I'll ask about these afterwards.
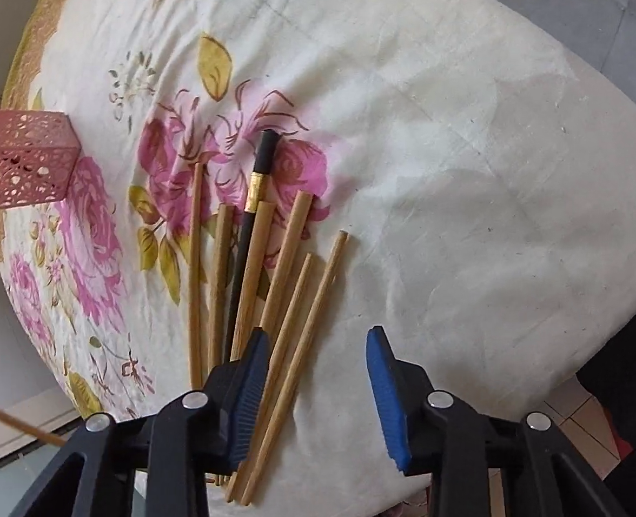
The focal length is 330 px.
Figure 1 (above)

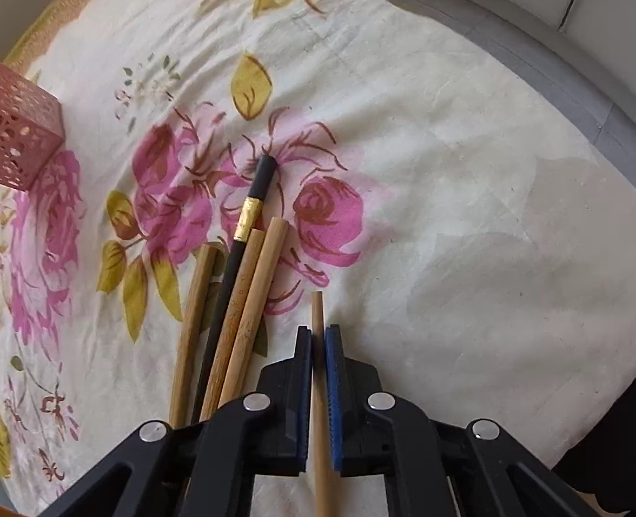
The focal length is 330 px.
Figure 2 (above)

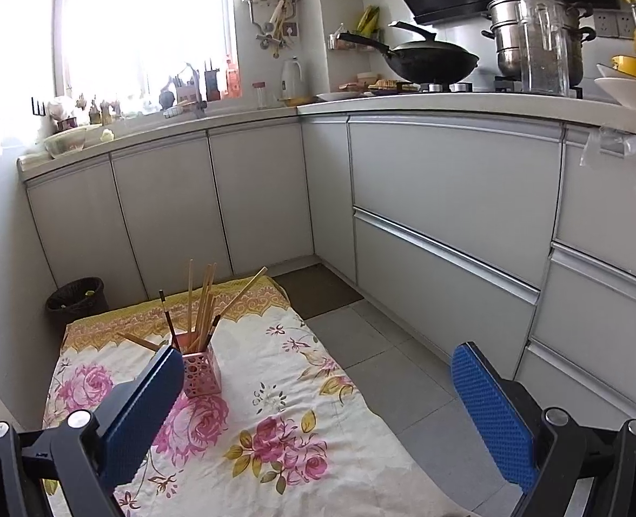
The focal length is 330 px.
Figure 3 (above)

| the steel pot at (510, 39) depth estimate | 594 mm. |
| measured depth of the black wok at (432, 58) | 859 mm. |
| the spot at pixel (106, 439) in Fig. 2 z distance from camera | 153 mm. |
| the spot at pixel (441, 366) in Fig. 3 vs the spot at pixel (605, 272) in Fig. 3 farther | The spot at pixel (441, 366) in Fig. 3. |
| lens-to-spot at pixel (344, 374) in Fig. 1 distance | 161 mm. |
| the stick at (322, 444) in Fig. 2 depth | 122 mm. |
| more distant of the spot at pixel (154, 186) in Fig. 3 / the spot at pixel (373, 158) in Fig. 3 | The spot at pixel (154, 186) in Fig. 3. |
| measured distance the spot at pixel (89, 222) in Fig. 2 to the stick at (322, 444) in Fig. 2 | 187 mm. |
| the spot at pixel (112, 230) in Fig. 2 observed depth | 170 mm. |
